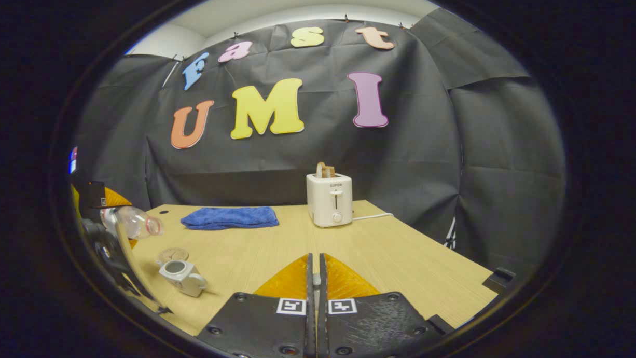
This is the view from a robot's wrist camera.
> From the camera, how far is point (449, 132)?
approx. 535 mm
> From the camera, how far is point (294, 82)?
approx. 659 mm
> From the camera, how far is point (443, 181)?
approx. 570 mm
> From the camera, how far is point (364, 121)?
approx. 623 mm
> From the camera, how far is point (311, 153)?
approx. 691 mm
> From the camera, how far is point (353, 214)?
approx. 586 mm
